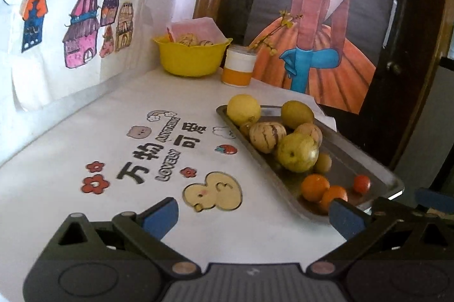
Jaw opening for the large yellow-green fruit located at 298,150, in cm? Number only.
5.1
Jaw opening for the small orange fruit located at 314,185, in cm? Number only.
2.7
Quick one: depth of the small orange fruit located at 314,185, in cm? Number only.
25.1
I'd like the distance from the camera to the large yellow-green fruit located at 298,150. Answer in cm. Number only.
27.5
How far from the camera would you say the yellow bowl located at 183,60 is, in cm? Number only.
53.7
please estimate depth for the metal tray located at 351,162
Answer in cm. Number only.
35.9
